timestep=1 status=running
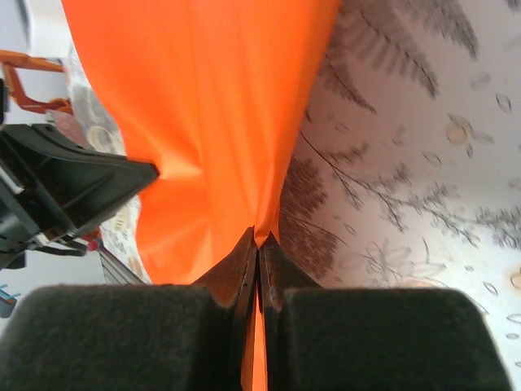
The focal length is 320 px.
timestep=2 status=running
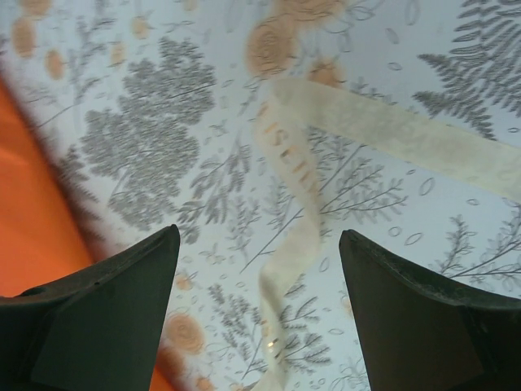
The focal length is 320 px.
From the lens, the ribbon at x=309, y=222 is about 210 mm away.
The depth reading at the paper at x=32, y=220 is 264 mm.
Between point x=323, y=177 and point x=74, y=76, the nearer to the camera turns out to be point x=323, y=177.
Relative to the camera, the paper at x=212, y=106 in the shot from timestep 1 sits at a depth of 200 mm.
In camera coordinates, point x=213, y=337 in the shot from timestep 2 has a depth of 270 mm.
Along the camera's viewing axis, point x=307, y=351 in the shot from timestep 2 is 237 mm out.
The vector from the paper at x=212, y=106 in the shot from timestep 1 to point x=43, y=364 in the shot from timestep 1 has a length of 185 mm.
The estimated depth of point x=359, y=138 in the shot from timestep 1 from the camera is 169 mm.
